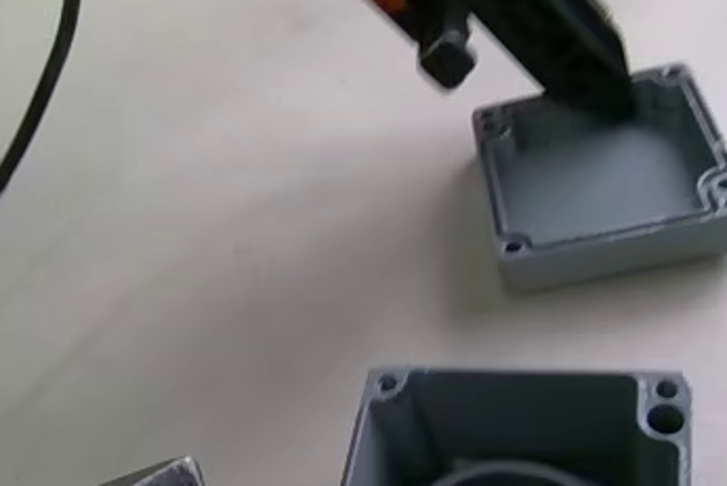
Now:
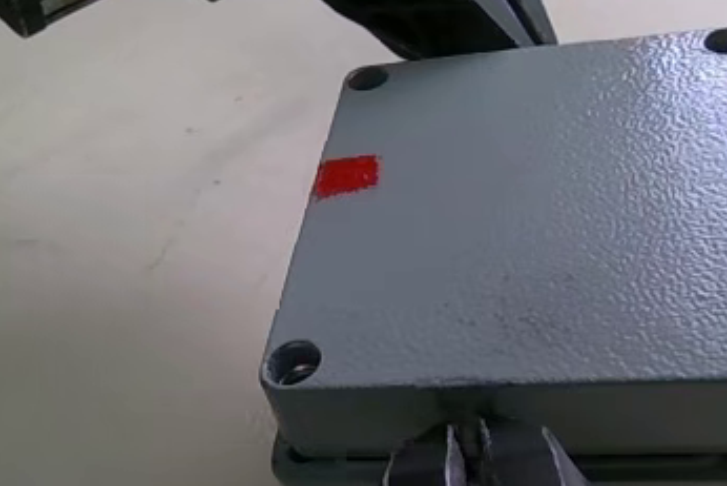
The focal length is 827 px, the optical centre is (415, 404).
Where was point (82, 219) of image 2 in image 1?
[129, 356]
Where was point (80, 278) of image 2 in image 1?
[127, 417]
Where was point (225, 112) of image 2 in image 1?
[252, 249]
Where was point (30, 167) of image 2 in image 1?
[84, 298]
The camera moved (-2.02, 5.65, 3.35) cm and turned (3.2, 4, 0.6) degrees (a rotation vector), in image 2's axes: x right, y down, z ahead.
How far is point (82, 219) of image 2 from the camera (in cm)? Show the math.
Match in image 1: (129, 356)
Lens distortion: small
Corrected for the turn = (129, 356) rotated by (-3.2, -4, -0.6) degrees = (63, 405)
Disparity in y = 405 − 219 = 186 px
Pixels from centre = 405 − 404 = 1 px
Depth = (focal length × move down − pixels from centre × move ahead) ÷ disparity = (827 × 5.65 − 1 × 3.35) ÷ 186 = (4672.55 − 3.35) ÷ 186 = 4669.2 ÷ 186 = 25.1 cm
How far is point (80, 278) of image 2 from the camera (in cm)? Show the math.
Match in image 1: (127, 417)
Lens distortion: small
Corrected for the turn = (127, 417) rotated by (-3.2, -4, -0.6) degrees = (60, 468)
Disparity in y = 468 − 278 = 190 px
Pixels from centre = 468 − 404 = 64 px
Depth = (focal length × move down − pixels from centre × move ahead) ÷ disparity = (827 × 5.65 − 64 × 3.35) ÷ 190 = (4672.55 − 214.4) ÷ 190 = 4458.15 ÷ 190 = 23.5 cm
